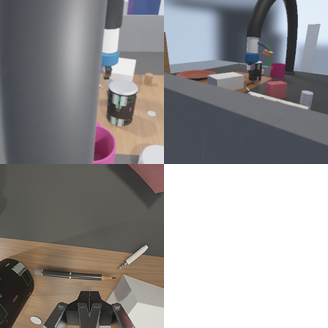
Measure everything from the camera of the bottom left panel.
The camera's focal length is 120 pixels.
Of the two candidates, the coin and the plug, the one nearest the TCP is the plug.
The fingertips would draw even with the pen after a forward move of 5.7cm.
Aligning the fingers with the block at x=163, y=170, as seen in the wrist camera, takes a vertical move of 12.4cm up.
The estimated depth of the block at x=163, y=170 from the camera is 8.7cm.
To grasp the pen, the jaws have to slide left.
